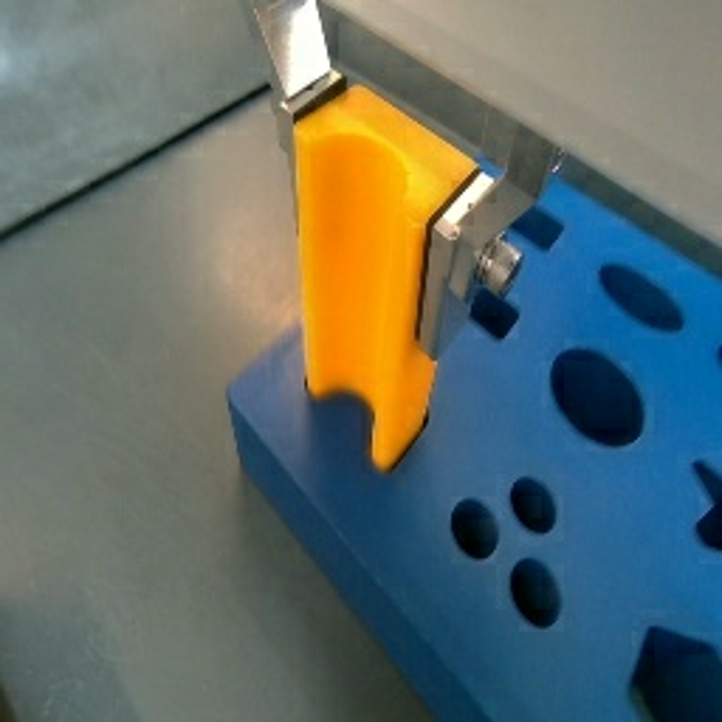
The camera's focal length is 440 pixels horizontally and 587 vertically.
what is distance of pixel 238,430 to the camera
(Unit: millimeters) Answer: The camera is 199 millimeters from pixel 238,430.
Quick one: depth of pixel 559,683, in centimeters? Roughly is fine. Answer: Its depth is about 14 centimeters.
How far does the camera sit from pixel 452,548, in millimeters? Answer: I'd say 162 millimeters.
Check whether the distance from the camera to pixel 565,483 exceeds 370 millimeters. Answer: nope
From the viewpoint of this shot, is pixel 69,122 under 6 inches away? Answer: nope
